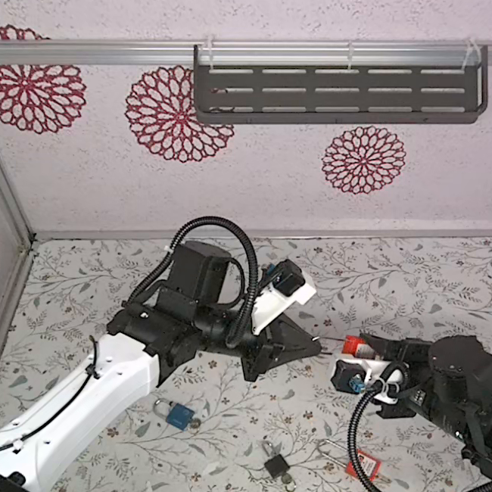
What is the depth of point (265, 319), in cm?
67.4
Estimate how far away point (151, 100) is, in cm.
102.7
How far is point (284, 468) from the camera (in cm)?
90.2
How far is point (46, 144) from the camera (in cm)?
109.8
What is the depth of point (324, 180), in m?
1.184
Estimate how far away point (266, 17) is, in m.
0.912
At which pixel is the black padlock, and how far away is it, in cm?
(277, 464), 90.7 cm
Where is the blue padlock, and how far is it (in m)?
(180, 416), 0.957 m
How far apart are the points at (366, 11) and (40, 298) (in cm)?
80.2
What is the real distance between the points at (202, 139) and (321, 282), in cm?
37.1
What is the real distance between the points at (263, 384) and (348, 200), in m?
0.465
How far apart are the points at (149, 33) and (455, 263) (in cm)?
74.7
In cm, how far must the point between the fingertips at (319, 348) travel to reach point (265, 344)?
10.9
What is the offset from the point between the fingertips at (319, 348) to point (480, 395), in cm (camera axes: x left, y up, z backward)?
-14.6, -2.8, 17.7
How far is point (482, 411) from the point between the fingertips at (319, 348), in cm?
23.1
